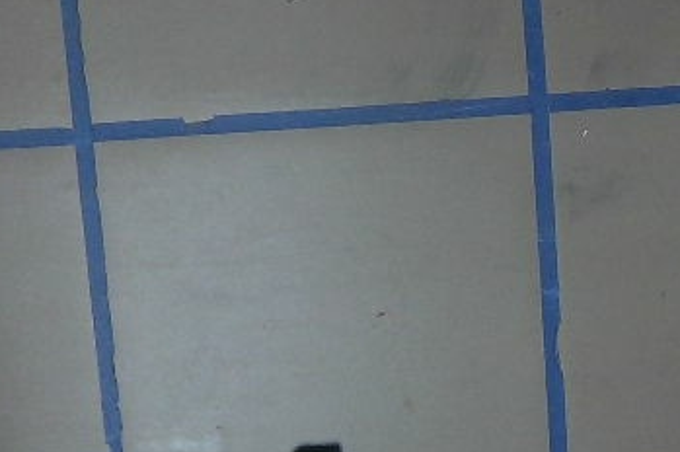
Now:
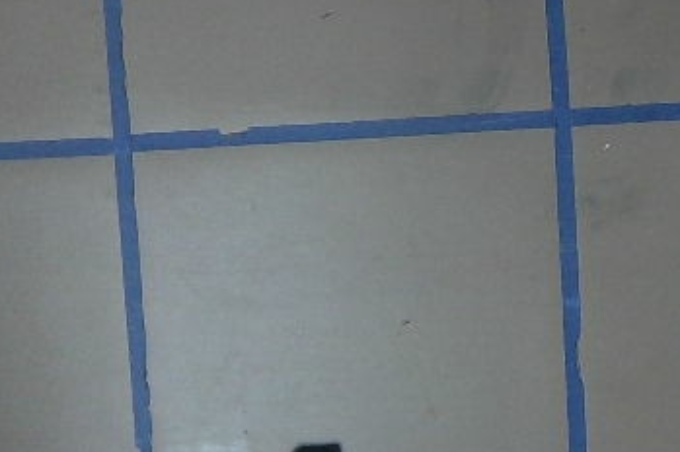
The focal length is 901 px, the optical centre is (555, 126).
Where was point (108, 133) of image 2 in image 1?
[67, 123]
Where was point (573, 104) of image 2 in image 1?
[551, 89]
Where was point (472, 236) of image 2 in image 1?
[447, 226]
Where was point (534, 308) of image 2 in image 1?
[512, 299]
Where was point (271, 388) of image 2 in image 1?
[243, 383]
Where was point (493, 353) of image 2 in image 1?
[471, 345]
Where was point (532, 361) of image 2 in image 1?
[511, 352]
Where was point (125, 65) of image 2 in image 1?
[84, 52]
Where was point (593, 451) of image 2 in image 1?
[573, 442]
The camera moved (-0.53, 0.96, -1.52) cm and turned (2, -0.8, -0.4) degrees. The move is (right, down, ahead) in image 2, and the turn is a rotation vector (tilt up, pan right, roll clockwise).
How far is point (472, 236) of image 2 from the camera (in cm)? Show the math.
Same point in image 1: (447, 226)
Lens distortion: small
Without the rotation = (447, 226) rotated by (-2, 0.8, 0.4) degrees = (458, 257)
Shift in y = 257 - 236 = 21 px
Pixels from centre = 257 - 126 = 131 px
Depth = (focal length × move down - pixels from centre × move ahead) / shift = (901 × 0.96 - 131 × (-1.52)) / 21 = (864.96 - (-199.12)) / 21 = 1064.08 / 21 = 50.7 cm
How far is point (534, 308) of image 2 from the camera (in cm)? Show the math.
Same point in image 1: (512, 299)
Lens distortion: small
Without the rotation = (512, 299) rotated by (-2, 0.8, 0.4) degrees = (523, 331)
Shift in y = 331 - 308 = 23 px
Pixels from centre = 331 - 126 = 205 px
Depth = (focal length × move down - pixels from centre × move ahead) / shift = (901 × 0.96 - 205 × (-1.52)) / 23 = (864.96 - (-311.6)) / 23 = 1176.56 / 23 = 51.2 cm
